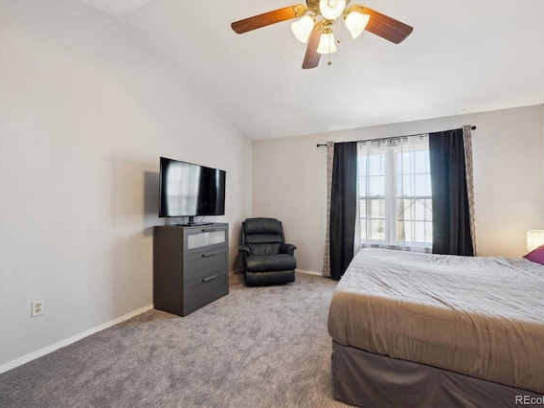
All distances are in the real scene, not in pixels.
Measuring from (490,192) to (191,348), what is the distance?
4.11 meters

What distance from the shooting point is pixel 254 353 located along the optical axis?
74.8 inches

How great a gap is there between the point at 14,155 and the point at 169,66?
1.98 metres

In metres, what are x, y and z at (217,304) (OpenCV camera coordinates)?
(-0.67, 1.24, 2.89)

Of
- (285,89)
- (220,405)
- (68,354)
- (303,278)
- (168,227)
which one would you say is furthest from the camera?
(303,278)

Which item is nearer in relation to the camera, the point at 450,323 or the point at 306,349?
the point at 450,323

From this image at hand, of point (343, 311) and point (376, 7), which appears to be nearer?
point (343, 311)

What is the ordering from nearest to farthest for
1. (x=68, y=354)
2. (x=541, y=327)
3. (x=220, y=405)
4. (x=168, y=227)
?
1. (x=541, y=327)
2. (x=220, y=405)
3. (x=68, y=354)
4. (x=168, y=227)

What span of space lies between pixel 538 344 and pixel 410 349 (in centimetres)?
53

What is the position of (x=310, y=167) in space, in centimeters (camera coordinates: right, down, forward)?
(71, -68, 426)

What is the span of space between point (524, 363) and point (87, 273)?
3.11 m

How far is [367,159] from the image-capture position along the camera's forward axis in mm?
3831

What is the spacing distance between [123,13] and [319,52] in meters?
2.14

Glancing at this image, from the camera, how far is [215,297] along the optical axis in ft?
9.83

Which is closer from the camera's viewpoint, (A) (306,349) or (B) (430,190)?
(A) (306,349)

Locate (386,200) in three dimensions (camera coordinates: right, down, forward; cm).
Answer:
(182, -5, 371)

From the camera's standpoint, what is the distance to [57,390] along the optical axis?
4.94 feet

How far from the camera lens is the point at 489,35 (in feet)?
6.93

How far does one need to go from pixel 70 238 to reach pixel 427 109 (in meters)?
4.46

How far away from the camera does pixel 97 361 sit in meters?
1.80

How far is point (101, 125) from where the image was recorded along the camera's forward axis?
7.52 feet

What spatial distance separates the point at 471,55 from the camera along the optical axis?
233 cm

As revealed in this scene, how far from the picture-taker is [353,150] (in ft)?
12.6
